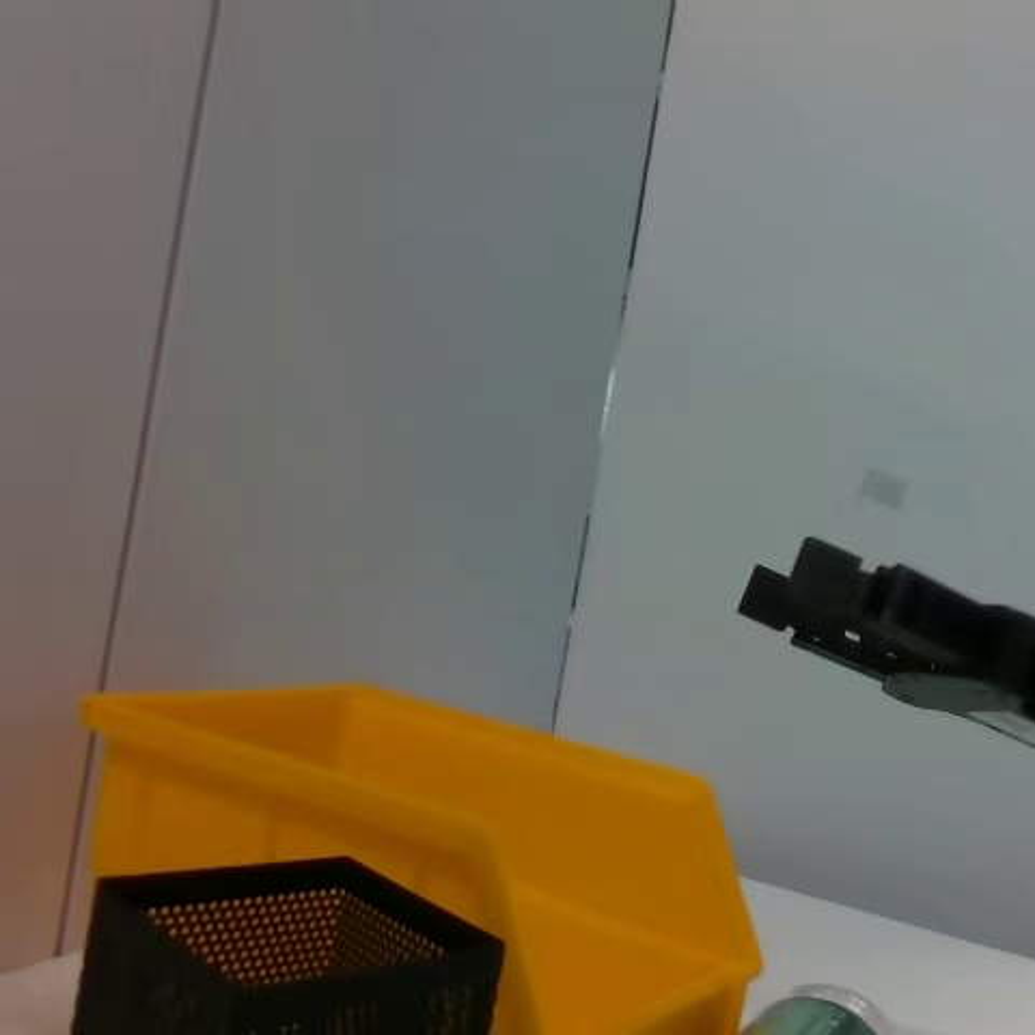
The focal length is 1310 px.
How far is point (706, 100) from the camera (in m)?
0.919
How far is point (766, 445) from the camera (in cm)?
90.2
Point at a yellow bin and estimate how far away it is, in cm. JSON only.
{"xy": [583, 852], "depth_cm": 50.7}
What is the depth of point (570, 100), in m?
0.816
